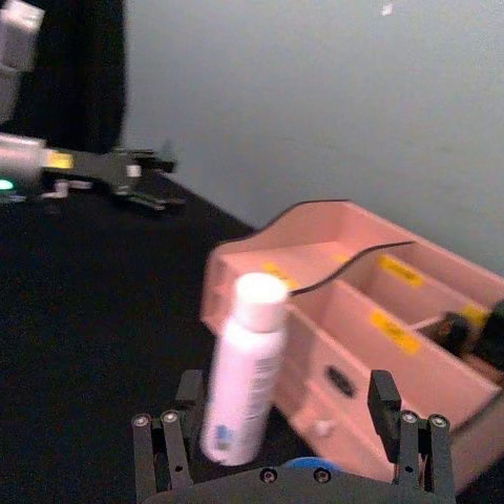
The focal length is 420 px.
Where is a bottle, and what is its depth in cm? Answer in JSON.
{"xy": [250, 347], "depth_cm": 25.9}
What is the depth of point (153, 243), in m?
0.622
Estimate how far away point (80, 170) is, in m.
0.438
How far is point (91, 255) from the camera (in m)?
0.551
